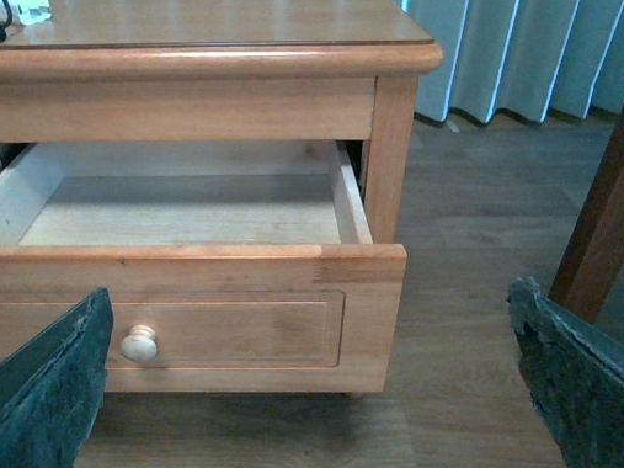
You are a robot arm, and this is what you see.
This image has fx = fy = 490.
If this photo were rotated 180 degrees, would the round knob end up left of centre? no
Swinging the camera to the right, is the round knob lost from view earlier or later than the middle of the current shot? earlier
